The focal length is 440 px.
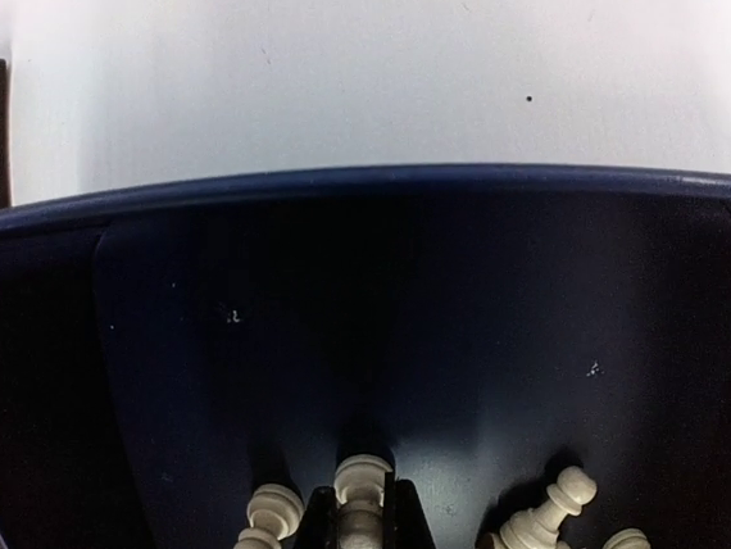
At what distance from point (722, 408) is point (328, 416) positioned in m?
0.112

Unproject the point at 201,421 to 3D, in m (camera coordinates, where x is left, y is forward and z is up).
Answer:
(0.046, 0.114, -0.041)

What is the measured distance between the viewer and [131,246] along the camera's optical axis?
10.8 centimetres

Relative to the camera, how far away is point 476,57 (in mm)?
93

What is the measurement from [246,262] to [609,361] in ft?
0.308

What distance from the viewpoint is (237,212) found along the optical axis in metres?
0.103

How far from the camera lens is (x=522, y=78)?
92 millimetres

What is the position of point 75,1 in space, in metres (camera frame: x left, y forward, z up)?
(0.092, 0.100, 0.087)

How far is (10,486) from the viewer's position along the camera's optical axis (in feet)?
0.227

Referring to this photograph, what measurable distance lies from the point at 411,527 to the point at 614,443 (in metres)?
0.067

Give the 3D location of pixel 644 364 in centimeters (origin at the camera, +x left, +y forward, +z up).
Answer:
(-7.2, 9.7, -2.3)

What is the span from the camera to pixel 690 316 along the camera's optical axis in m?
0.093

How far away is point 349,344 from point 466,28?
0.081m

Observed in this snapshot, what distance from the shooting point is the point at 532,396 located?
0.102 m

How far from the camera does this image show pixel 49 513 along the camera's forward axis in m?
0.080

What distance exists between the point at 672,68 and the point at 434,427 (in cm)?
11.3

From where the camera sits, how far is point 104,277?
0.361 ft

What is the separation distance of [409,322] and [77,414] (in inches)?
3.66
